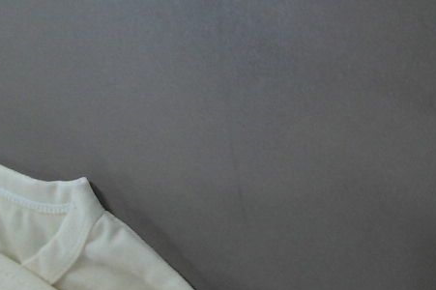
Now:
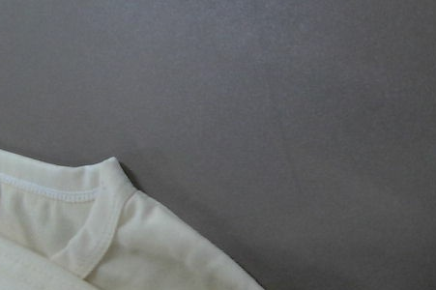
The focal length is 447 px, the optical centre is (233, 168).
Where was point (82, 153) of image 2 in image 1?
[55, 168]
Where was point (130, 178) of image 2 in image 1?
[100, 198]
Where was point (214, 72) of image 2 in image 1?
[180, 111]
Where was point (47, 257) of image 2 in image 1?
[19, 262]
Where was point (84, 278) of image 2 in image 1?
[53, 284]
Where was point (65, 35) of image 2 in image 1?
[42, 52]
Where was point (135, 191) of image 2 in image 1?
[104, 212]
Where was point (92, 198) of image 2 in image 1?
[63, 212]
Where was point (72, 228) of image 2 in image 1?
[43, 236]
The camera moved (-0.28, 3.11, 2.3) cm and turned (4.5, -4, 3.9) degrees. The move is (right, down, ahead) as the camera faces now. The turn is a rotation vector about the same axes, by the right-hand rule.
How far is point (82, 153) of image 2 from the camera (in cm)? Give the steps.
In image 1: (55, 168)
Lens distortion: small
Without the rotation = (55, 168) rotated by (-4.5, 4, -3.9) degrees = (91, 214)
Disparity in y = 214 − 153 = 61 px
Pixels from centre = 214 − 168 = 46 px
Depth = (focal length × move down − pixels from centre × move ahead) / disparity = (447 × 3.11 − 46 × 2.3) / 61 = (1390.17 − 105.8) / 61 = 1284.37 / 61 = 21.1 cm
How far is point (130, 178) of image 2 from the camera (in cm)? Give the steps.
In image 1: (100, 198)
Lens distortion: small
Without the rotation = (100, 198) rotated by (-4.5, 4, -3.9) degrees = (136, 241)
Disparity in y = 241 − 178 = 63 px
Pixels from centre = 241 − 168 = 73 px
Depth = (focal length × move down − pixels from centre × move ahead) / disparity = (447 × 3.11 − 73 × 2.3) / 63 = (1390.17 − 167.9) / 63 = 1222.27 / 63 = 19.4 cm
